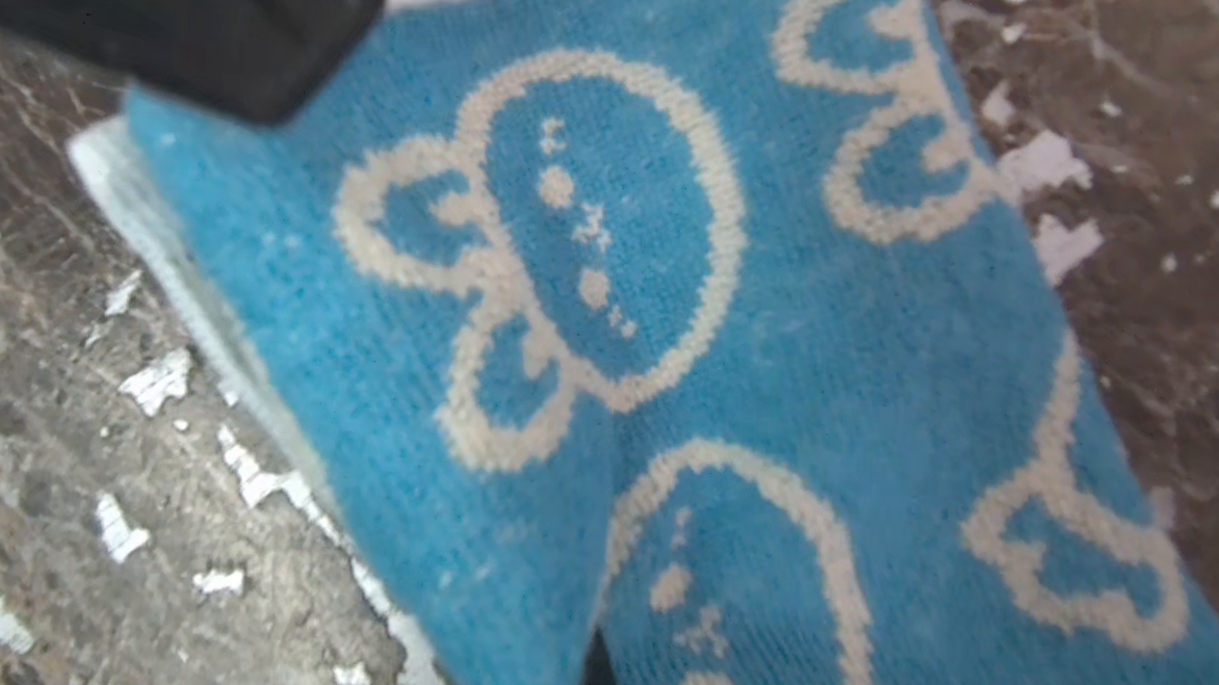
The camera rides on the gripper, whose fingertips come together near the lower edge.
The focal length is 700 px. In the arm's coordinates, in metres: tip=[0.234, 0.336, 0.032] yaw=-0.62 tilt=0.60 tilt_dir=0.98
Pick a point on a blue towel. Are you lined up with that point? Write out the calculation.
Blue towel: at (625, 281)
Where the gripper would land, going straight down: (529, 604)
Gap right in the image ≈ 0.016 m
Gap up in the image ≈ 0.050 m
Image right, in the arm's axes = (cos(yaw), sin(yaw)) = (cos(-0.62), sin(-0.62)) = (0.814, -0.581)
Image up, in the arm's axes = (-sin(yaw), cos(yaw)) = (0.581, 0.814)
Move = gap right * image right + gap up * image up = 0.016 * (0.814, -0.581) + 0.050 * (0.581, 0.814) = (0.042, 0.031) m
Target = tip + move = (0.234, 0.336) + (0.042, 0.031) = (0.276, 0.367) m
Length of the move = sqrt(0.042^2 + 0.031^2) = 0.052 m
Lined up (within 0.02 m)? 0.052 >= 0.02, so no
